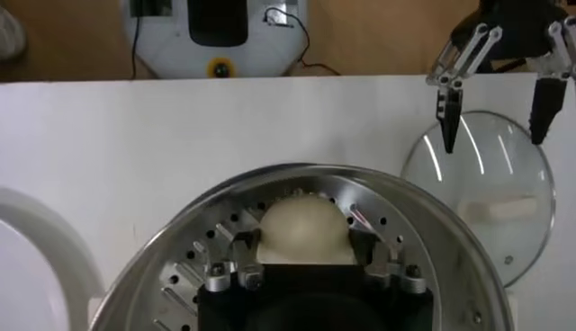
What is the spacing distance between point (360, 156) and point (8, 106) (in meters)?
0.440

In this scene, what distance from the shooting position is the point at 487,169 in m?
0.470

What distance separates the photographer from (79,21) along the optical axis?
1035 mm

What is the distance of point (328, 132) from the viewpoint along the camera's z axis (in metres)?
0.418

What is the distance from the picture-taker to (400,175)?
441 mm

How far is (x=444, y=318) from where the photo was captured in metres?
0.279

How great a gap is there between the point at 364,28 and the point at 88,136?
3.818 feet

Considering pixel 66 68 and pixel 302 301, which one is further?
pixel 66 68

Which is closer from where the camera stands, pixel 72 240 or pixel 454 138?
pixel 454 138

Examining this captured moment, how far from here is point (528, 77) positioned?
1.614 feet

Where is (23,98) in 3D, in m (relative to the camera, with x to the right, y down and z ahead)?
(-0.313, -0.080, 0.342)

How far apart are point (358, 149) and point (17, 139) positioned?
42.5 centimetres

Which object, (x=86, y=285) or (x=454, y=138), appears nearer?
(x=454, y=138)

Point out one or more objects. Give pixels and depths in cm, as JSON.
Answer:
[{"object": "basket floor", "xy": [194, 261], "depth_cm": 24.8}]

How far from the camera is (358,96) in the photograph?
43.0 centimetres

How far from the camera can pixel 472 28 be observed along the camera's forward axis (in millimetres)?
244

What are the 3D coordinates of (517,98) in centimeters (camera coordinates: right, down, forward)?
(37.6, -11.3, 48.4)

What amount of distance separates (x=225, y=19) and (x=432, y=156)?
0.690m
